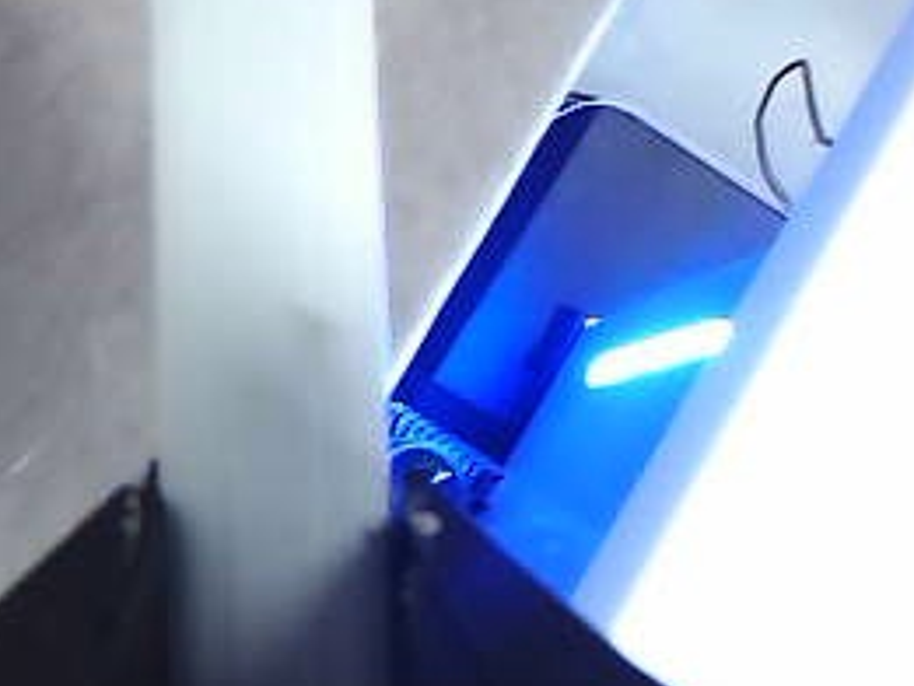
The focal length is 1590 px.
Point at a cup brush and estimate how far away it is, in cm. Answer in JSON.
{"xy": [264, 68], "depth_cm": 11.6}
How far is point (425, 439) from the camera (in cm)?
92.6
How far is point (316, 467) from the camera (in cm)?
11.4
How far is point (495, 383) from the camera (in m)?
0.937
